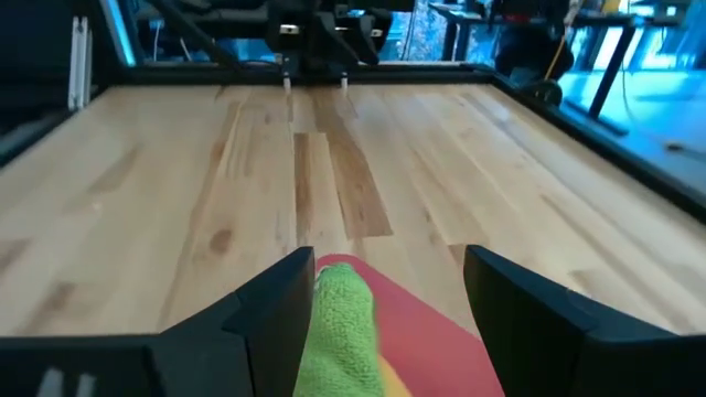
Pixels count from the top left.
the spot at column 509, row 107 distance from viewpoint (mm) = 647
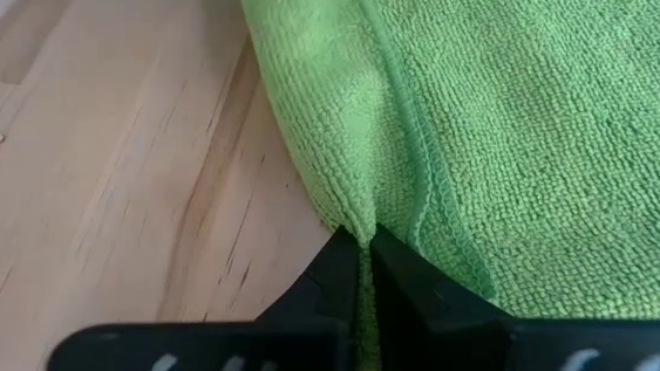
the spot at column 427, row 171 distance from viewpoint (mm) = 113
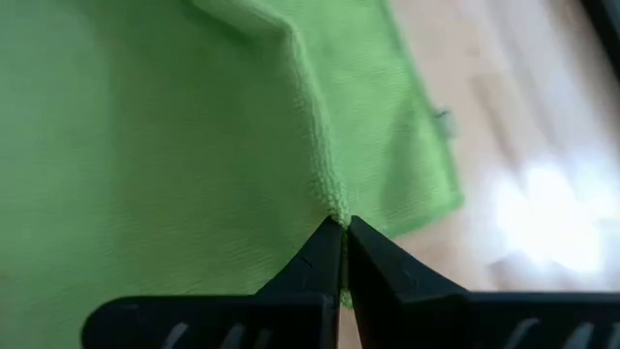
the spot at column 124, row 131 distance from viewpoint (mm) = 144
